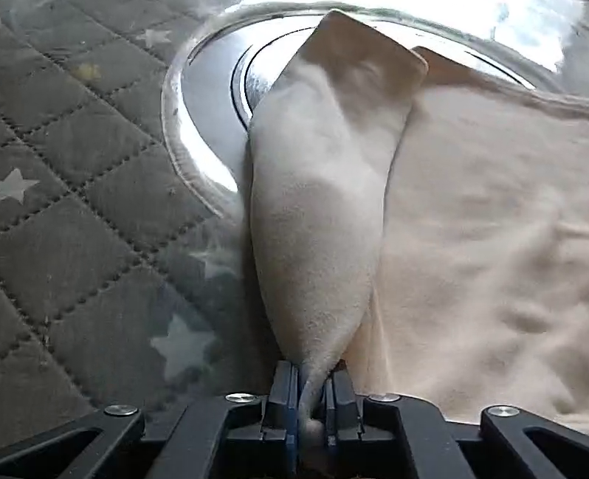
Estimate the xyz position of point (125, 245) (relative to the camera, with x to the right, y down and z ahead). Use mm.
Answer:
(-69, 2, 218)

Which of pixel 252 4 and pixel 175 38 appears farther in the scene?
pixel 252 4

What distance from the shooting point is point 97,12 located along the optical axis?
14.32 inches

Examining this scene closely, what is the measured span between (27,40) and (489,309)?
328 millimetres

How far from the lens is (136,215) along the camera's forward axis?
232 mm

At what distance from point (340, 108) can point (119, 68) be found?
0.139 m

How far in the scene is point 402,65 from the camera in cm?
32.7

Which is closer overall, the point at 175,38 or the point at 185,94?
the point at 185,94

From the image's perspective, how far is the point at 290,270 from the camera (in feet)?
0.610

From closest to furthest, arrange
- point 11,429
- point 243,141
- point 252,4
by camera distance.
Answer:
point 11,429 → point 243,141 → point 252,4

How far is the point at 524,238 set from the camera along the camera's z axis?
25.5 centimetres

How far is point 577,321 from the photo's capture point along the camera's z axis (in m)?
0.217

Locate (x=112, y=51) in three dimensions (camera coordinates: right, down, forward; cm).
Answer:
(-11.8, -12.1, 32.6)

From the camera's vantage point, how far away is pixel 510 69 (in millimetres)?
406

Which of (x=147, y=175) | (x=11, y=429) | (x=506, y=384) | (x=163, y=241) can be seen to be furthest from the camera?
(x=147, y=175)

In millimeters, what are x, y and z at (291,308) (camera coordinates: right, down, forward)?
(-1, 22, 175)

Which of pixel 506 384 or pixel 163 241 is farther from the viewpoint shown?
pixel 163 241

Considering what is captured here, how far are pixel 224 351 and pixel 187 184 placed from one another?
0.296ft

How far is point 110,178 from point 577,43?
19.04 inches

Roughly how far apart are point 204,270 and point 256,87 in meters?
0.151

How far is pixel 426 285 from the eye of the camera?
22.3 cm

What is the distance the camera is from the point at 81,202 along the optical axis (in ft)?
0.759

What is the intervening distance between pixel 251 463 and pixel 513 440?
0.157 ft
